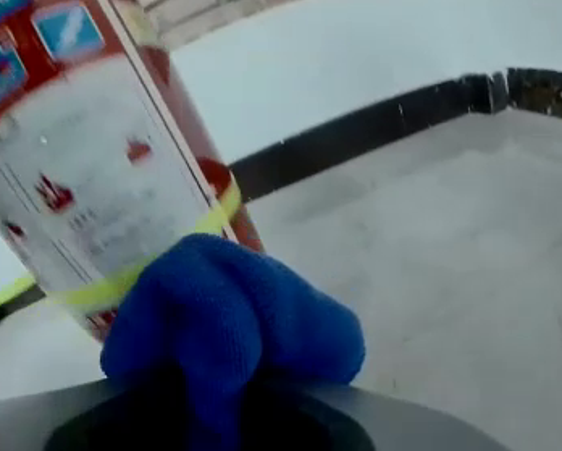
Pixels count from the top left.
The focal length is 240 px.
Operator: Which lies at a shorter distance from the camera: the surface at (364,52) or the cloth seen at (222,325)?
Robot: the cloth seen at (222,325)
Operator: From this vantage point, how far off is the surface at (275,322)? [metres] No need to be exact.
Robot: 0.09 m
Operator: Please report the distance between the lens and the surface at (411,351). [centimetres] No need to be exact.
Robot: 17 cm
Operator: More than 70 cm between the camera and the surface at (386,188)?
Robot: no
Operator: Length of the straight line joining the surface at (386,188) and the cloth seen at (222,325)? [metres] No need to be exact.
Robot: 0.36 m
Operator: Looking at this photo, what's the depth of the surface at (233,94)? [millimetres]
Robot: 430 mm
